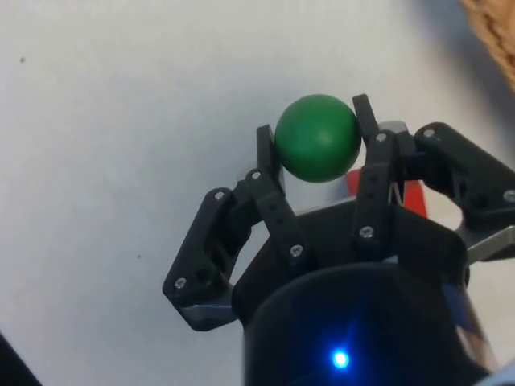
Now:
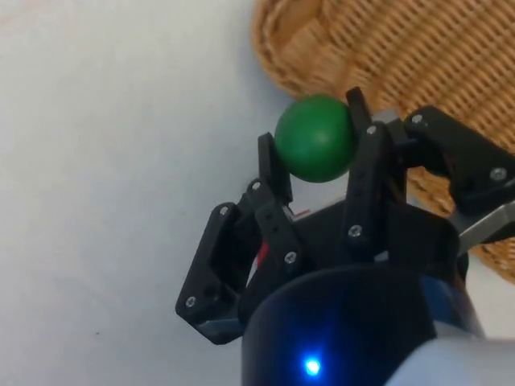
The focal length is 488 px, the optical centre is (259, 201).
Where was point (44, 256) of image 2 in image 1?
[106, 161]
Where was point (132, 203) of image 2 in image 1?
[220, 117]
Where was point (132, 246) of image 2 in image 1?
[205, 166]
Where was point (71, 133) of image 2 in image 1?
[177, 22]
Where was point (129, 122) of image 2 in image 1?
[244, 22]
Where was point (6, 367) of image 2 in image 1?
[26, 279]
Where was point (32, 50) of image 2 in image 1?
out of view
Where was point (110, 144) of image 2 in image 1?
[216, 44]
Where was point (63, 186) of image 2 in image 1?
[150, 84]
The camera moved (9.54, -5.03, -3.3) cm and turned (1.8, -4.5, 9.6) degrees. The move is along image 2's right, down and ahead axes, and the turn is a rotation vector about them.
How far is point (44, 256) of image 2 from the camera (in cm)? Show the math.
In image 1: (106, 161)
Lens distortion: small
Without the rotation = (106, 161) rotated by (-1.8, 4.5, -9.6) degrees = (144, 199)
Disparity in x = 144 − 44 = 100 px
Pixels from centre = 144 − 259 = -115 px
Depth = (focal length × move right − pixels from centre × move ahead) / disparity = (488 × 9.54 − (-115) × (-3.3)) / 100 = (4655.52 − 379.5) / 100 = 4276.02 / 100 = 42.8 cm
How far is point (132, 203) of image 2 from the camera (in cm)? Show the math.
In image 1: (220, 117)
Lens distortion: small
Without the rotation = (220, 117) rotated by (-1.8, 4.5, -9.6) degrees = (246, 137)
Disparity in x = 246 − 132 = 114 px
Pixels from centre = 246 − 259 = -13 px
Depth = (focal length × move right − pixels from centre × move ahead) / disparity = (488 × 9.54 − (-13) × (-3.3)) / 114 = (4655.52 − 42.9) / 114 = 4612.62 / 114 = 40.5 cm
